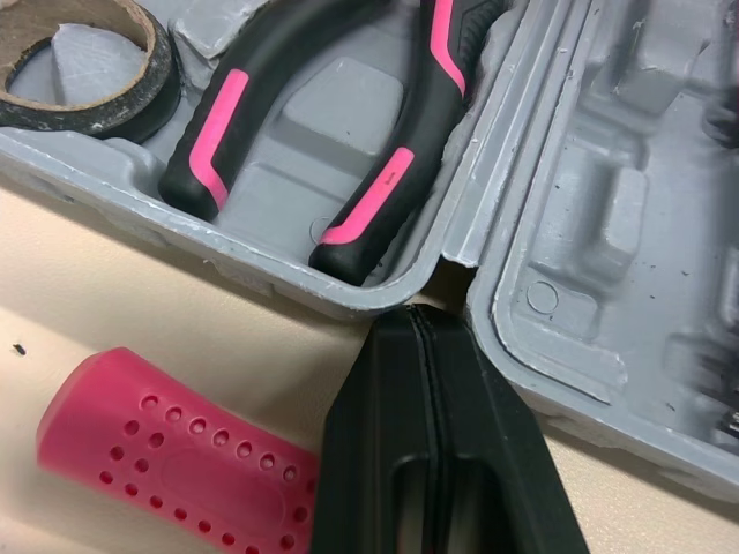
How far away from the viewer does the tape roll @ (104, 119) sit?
The distance between the lens and the tape roll @ (104, 119) is 3.6 in.
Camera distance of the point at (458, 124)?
In this image, the depth of the point at (458, 124) is roughly 4.0 in.
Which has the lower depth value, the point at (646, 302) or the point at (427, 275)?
The nearer to the camera, of the point at (646, 302) and the point at (427, 275), is the point at (427, 275).
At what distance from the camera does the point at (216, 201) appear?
From where the picture was taken, the point at (216, 201) is about 3.7 in away.
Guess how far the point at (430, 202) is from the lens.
The estimated depth of the point at (430, 202) from the camera is 3.7 in.
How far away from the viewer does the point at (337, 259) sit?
The point at (337, 259) appears at a camera distance of 3.5 in.
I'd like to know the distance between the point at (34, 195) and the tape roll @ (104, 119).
The distance of the point at (34, 195) from the tape roll @ (104, 119) is about 0.9 in.
